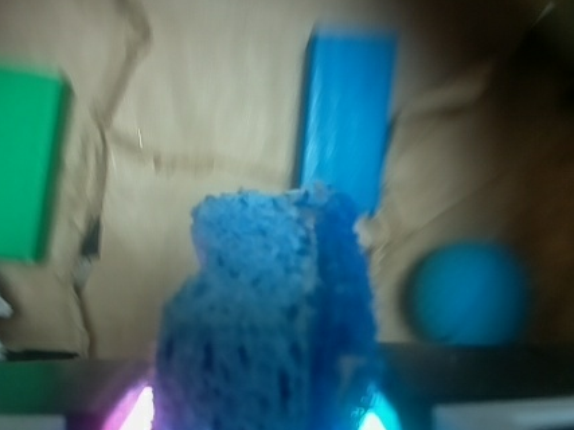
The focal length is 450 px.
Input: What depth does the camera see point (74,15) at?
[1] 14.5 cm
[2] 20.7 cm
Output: 1
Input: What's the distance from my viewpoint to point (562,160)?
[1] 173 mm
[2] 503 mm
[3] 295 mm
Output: 1
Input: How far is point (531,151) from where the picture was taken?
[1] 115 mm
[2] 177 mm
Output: 2
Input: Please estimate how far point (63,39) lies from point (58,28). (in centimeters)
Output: 0.4 cm
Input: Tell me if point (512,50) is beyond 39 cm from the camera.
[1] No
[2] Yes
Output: 1
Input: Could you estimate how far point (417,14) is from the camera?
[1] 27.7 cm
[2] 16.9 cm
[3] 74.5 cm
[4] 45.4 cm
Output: 2
